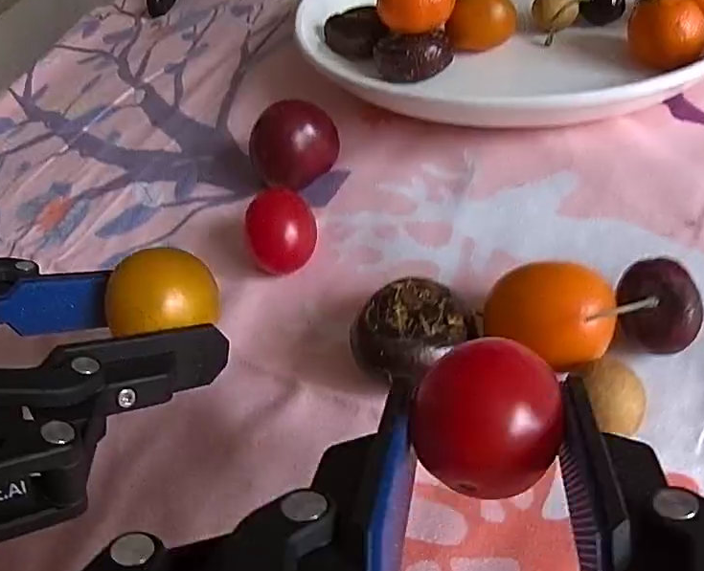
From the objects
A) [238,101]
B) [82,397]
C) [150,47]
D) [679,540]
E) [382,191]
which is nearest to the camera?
[679,540]

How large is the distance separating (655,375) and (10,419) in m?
0.18

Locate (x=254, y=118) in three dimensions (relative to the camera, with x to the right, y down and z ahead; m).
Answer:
(-0.056, -0.089, 0.312)

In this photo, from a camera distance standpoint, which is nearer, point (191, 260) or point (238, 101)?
point (191, 260)

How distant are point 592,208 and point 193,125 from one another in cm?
22.9

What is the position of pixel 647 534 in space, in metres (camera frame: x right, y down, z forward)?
(0.037, 0.035, 0.067)

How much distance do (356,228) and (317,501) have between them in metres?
0.17

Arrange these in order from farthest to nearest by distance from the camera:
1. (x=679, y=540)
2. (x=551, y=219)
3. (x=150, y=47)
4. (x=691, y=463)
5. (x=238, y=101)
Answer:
(x=150, y=47)
(x=238, y=101)
(x=551, y=219)
(x=691, y=463)
(x=679, y=540)

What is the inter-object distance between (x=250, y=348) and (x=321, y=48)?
6.93 inches

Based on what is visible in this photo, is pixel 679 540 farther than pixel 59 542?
No

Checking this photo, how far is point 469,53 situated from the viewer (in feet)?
0.97

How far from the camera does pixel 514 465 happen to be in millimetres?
99

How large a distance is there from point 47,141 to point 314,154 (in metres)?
0.26

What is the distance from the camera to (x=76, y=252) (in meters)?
0.28

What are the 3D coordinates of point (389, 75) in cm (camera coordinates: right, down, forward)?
(1.6, -10.6, 28.5)

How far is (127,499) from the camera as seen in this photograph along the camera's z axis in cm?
18.9

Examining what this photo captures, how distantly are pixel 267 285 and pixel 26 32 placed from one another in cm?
127.2

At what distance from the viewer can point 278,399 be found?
200 millimetres

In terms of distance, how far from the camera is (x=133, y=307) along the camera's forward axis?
0.530ft

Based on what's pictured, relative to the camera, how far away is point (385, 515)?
80 mm

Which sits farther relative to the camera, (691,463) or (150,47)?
(150,47)

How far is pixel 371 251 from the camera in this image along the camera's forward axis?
0.23 metres

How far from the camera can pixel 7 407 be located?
11.0 centimetres
